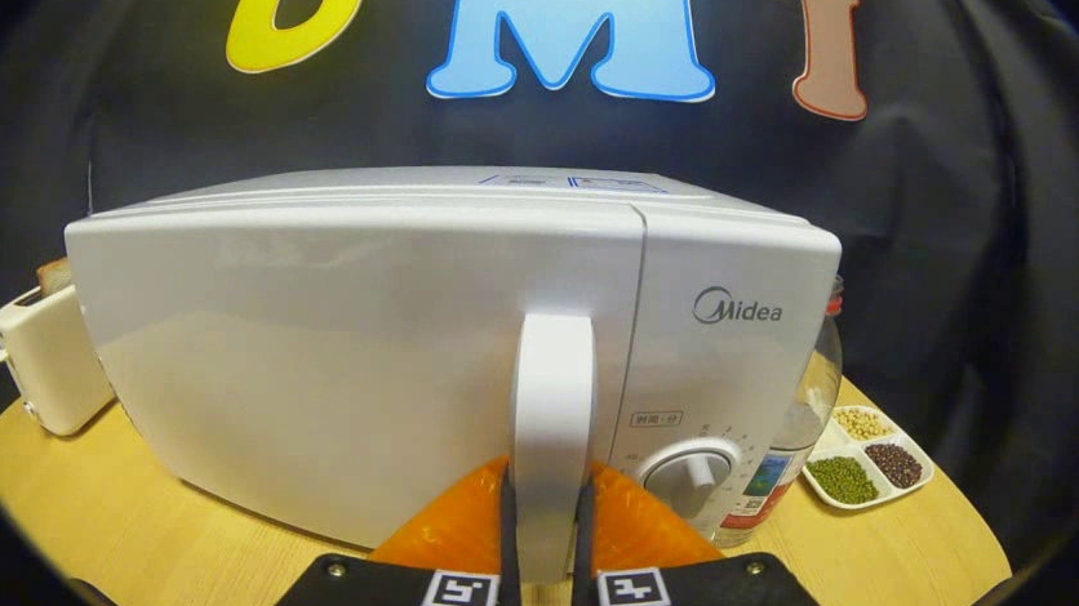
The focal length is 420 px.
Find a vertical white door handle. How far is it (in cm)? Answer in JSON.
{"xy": [554, 410], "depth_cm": 10.0}
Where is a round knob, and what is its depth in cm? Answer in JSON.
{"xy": [692, 475], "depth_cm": 13.2}
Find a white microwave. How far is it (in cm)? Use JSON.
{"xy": [381, 333], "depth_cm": 11.6}
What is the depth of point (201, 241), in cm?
10.7
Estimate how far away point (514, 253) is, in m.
0.106
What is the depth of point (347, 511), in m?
0.165
